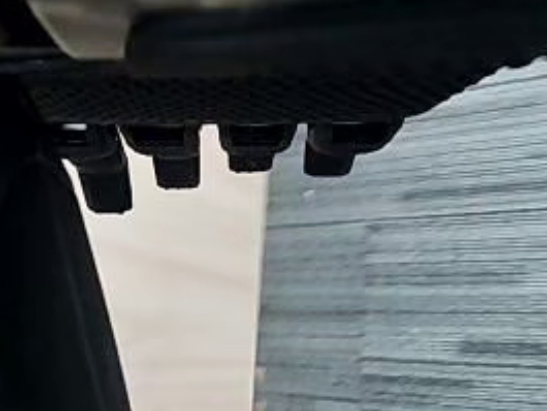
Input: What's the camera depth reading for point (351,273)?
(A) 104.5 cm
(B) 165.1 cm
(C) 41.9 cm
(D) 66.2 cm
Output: D
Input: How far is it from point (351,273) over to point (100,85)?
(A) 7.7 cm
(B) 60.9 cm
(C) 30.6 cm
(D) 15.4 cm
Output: B
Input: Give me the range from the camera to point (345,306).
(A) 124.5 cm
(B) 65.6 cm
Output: B
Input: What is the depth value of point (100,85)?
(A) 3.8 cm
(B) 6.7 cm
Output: B
